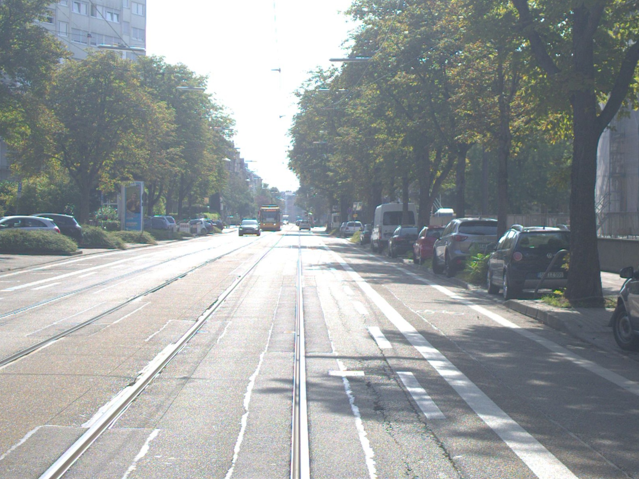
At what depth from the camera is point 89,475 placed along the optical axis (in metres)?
8.24

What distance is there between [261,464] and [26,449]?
1551 millimetres

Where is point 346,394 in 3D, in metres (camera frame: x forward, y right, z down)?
(12.20, 0.24, 1.36)

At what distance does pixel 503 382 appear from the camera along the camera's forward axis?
13724 mm

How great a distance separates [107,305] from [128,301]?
45.9 inches

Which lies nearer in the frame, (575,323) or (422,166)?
(575,323)

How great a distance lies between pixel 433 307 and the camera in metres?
24.9

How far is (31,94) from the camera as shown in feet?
163

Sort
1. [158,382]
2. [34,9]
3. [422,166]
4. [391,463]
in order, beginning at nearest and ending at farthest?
1. [391,463]
2. [158,382]
3. [34,9]
4. [422,166]

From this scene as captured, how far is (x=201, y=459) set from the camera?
8782 millimetres

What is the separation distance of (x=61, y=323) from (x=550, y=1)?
12347 millimetres

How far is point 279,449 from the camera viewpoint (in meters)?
9.14

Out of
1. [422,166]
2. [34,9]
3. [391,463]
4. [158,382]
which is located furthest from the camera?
[422,166]

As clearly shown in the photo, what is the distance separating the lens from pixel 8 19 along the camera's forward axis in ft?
171

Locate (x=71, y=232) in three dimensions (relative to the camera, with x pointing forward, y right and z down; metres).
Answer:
(53.03, -9.60, -0.27)

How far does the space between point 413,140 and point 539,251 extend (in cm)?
2529

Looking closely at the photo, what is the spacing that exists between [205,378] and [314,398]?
72.4 inches

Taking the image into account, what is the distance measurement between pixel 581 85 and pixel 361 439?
14.8 m

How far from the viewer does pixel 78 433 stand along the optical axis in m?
9.83

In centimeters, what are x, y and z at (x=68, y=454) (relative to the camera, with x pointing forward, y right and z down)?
(897, -164, 140)

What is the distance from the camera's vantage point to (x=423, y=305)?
2578 cm

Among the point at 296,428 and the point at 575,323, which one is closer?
the point at 296,428
